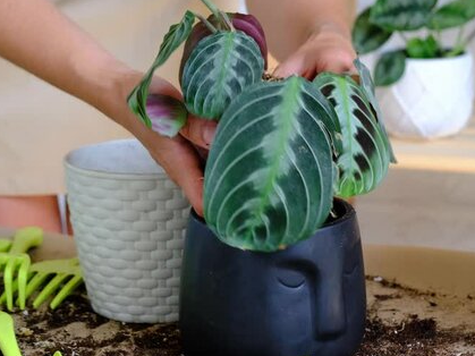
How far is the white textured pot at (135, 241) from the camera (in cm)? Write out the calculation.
Edge pixels: (119, 139), (149, 322)
Actual span: about 15.9 cm
Span in the image = sqrt((149 - 119)^2 + (322 - 139)^2) = 185 px
Focal length: about 1070 px
Depth = focal length * actual span / span in the image = 1070 * 15.9 / 185 = 92.0 cm
